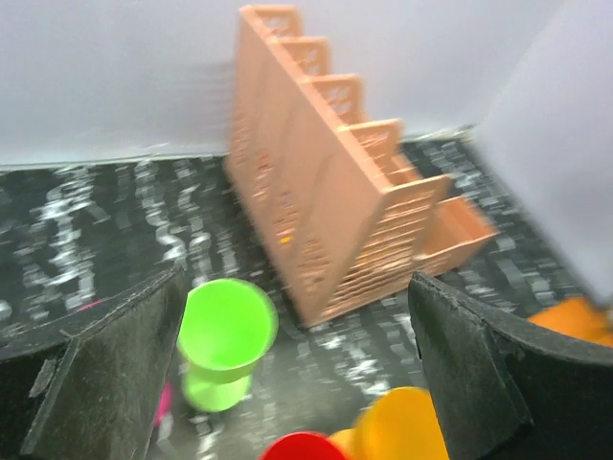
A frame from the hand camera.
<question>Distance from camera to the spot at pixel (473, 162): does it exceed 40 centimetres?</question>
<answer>Yes</answer>
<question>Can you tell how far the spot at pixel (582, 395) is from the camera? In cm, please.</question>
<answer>5.6 centimetres</answer>
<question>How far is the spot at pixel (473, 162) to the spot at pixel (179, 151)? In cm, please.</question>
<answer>63.6 centimetres</answer>
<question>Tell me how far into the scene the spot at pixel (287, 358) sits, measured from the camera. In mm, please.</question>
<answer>482 millimetres</answer>
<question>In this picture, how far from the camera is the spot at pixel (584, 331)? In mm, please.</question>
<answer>593 millimetres</answer>
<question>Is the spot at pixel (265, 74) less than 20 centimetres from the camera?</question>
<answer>No</answer>
